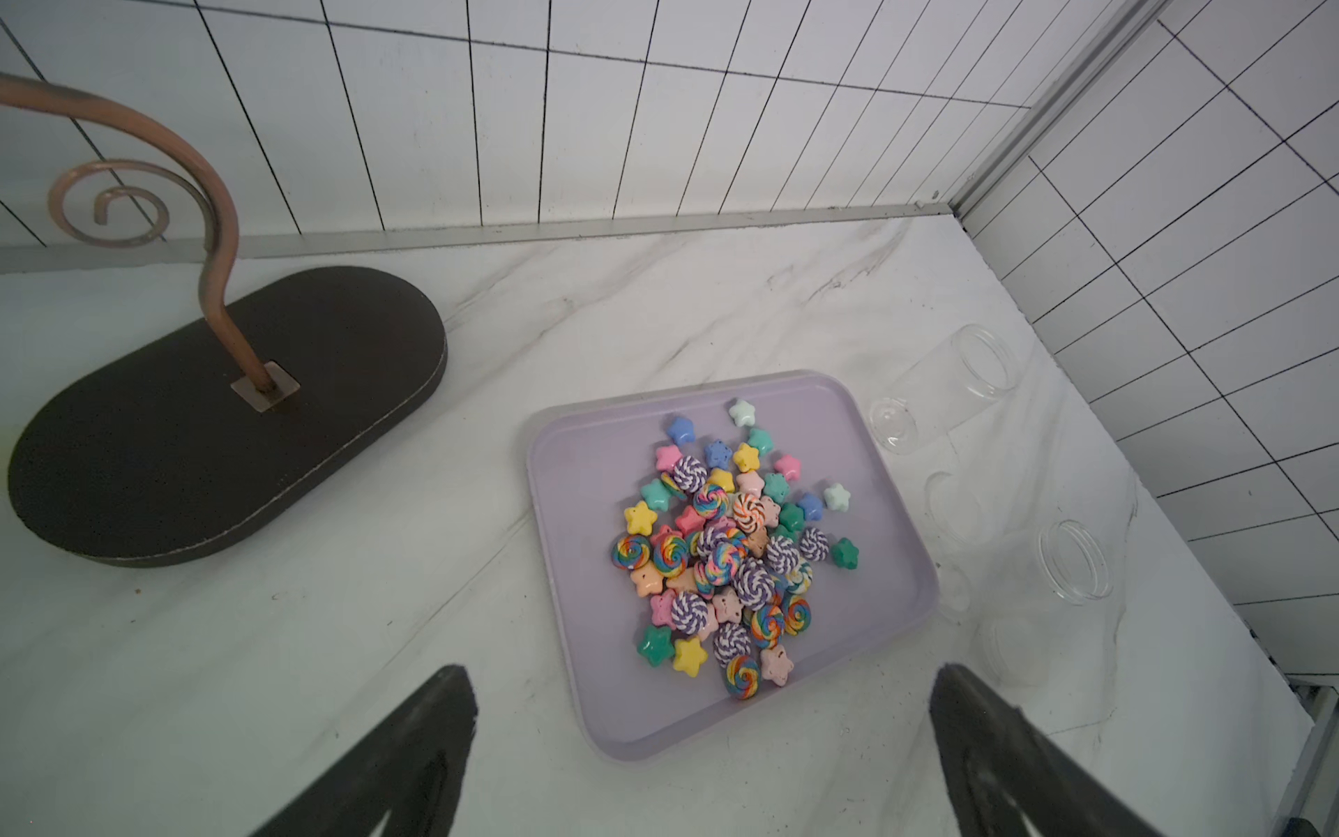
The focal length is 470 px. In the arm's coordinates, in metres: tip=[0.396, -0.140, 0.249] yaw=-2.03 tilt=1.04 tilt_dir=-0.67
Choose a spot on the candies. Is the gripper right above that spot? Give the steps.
Candies: at (732, 549)
Where the gripper would land: (563, 706)
Gap right in the image ~ 0.098 m
Gap up in the image ~ 0.088 m
Image right, in the arm's axes = (cos(yaw), sin(yaw)) = (cos(-2.03), sin(-2.03)) = (-0.443, -0.896)
Image up, in the arm's axes = (-sin(yaw), cos(yaw)) = (0.896, -0.443)
Move = gap right * image right + gap up * image up = 0.098 * (-0.443, -0.896) + 0.088 * (0.896, -0.443) = (0.035, -0.127) m
Target = tip + move = (0.396, -0.140) + (0.035, -0.127) = (0.431, -0.267) m
Distance to move = sqrt(0.035**2 + (-0.127)**2) = 0.132 m
Lined up (within 0.02 m)? 0.132 >= 0.02, so no
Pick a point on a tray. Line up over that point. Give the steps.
Tray: at (580, 464)
Where the gripper would land: (563, 706)
Gap right in the image ~ -0.008 m, ignoring height (the point only appears right of the landing spot because of the viewpoint)
Gap up in the image ~ 0.142 m
Image right, in the arm's axes = (cos(yaw), sin(yaw)) = (cos(-2.03), sin(-2.03)) = (-0.443, -0.896)
Image up, in the arm's axes = (-sin(yaw), cos(yaw)) = (0.896, -0.443)
Move = gap right * image right + gap up * image up = -0.008 * (-0.443, -0.896) + 0.142 * (0.896, -0.443) = (0.131, -0.056) m
Target = tip + move = (0.396, -0.140) + (0.131, -0.056) = (0.527, -0.196) m
Distance to move = sqrt(0.131**2 + (-0.056)**2) = 0.142 m
Already lined up (within 0.02 m)? 0.142 >= 0.02, so no
